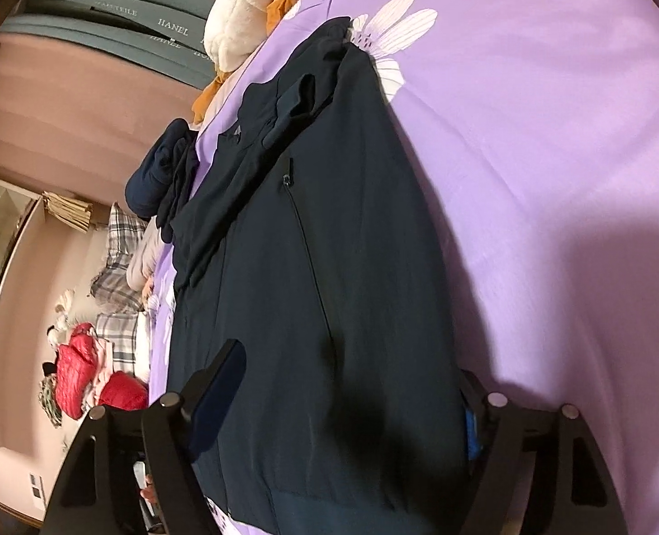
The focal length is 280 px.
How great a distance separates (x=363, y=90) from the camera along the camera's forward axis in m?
0.17

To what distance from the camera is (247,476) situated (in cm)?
15.5

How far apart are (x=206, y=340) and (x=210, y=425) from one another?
23.8cm

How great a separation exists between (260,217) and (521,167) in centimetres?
21.1

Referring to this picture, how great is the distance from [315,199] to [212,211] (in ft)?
0.71

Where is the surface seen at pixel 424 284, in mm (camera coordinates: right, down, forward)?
(38, 7, 106)

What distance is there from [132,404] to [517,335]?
934mm

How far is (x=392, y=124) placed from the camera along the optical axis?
0.15 metres

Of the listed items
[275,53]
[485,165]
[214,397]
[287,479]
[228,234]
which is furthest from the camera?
[275,53]

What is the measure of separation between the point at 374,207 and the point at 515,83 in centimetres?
10.3

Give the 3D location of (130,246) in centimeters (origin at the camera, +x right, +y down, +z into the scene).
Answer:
(-101.7, -10.8, 115.8)

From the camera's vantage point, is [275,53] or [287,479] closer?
[287,479]

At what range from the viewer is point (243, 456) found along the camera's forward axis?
16.4 cm

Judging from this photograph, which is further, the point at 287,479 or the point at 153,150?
the point at 153,150

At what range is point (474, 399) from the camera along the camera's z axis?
74 millimetres

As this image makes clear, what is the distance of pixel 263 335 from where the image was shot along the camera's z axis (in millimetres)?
185

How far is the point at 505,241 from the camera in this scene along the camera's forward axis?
90 mm

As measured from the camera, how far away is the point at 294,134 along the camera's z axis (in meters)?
0.24

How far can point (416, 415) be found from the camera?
0.290 feet

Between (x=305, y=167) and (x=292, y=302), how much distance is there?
0.10 meters

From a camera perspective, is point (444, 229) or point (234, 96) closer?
point (444, 229)

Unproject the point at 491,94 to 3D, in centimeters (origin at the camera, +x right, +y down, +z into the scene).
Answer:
(8.1, -8.8, 10.2)

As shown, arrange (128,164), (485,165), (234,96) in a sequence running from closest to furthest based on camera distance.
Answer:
(485,165) < (234,96) < (128,164)
